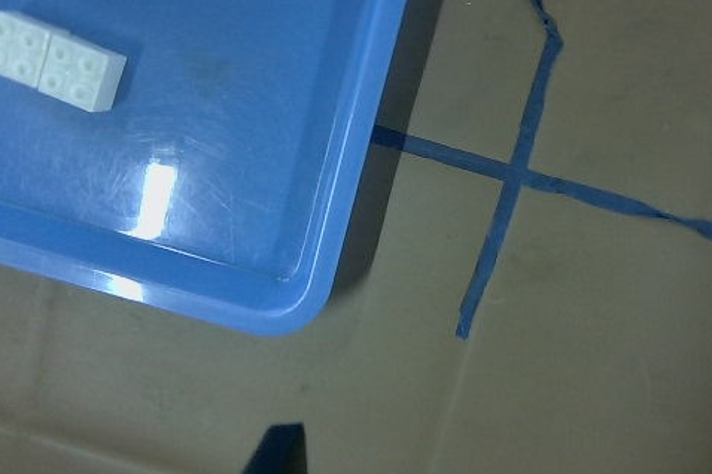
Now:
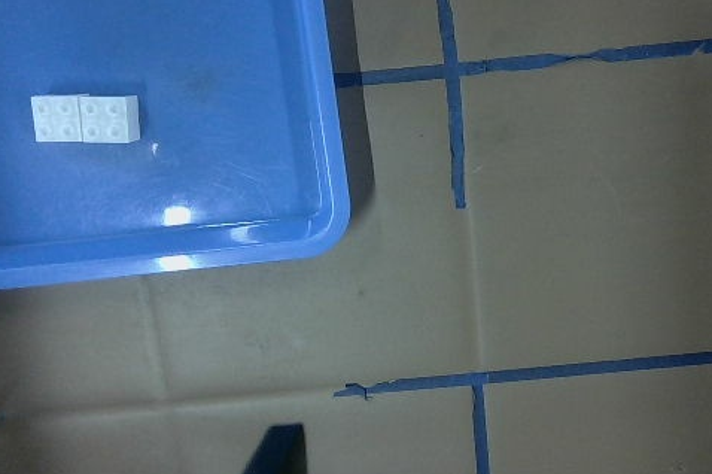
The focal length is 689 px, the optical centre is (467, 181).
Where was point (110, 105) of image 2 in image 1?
[87, 59]
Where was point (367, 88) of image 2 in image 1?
[406, 156]
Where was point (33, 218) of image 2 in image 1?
out of view
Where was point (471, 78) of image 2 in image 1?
[534, 193]
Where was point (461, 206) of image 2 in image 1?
[461, 335]
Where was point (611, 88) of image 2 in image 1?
[696, 269]
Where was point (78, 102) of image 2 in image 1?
[49, 40]
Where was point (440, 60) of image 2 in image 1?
[506, 157]
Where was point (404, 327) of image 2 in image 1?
[339, 447]
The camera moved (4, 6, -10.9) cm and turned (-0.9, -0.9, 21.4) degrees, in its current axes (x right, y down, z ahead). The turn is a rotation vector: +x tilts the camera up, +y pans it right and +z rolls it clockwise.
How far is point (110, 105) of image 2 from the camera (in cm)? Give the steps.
Match in image 1: (87, 59)
Lens distortion: small
Corrected for the turn = (87, 59) rotated by (0.9, 0.9, -21.4) degrees = (80, 193)
Disparity in y = 193 - 105 = 88 px
Pixels from centre = 193 - 181 = 12 px
Depth = (focal length * move down - pixels from centre * move ahead) / disparity = (689 * 6 - 12 * (-10.9)) / 88 = (4134 - (-130.8)) / 88 = 4264.8 / 88 = 48.5 cm
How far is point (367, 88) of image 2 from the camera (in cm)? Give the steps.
Match in image 1: (406, 156)
Lens distortion: small
Corrected for the turn = (406, 156) rotated by (0.9, 0.9, -21.4) degrees = (410, 167)
Disparity in y = 167 - 88 = 79 px
Pixels from centre = 167 - 181 = -14 px
Depth = (focal length * move down - pixels from centre * move ahead) / disparity = (689 * 6 - (-14) * (-10.9)) / 79 = (4134 - 152.6) / 79 = 3981.4 / 79 = 50.4 cm
